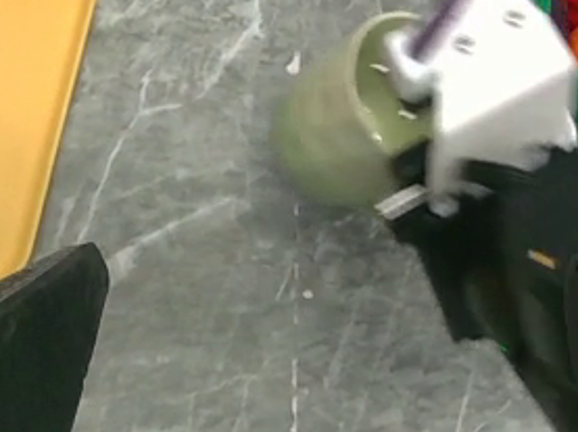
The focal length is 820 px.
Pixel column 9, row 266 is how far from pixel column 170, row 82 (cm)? 15.6
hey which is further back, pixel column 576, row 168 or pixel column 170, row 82 pixel column 170, row 82
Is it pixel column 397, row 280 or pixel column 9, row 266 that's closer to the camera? pixel column 9, row 266
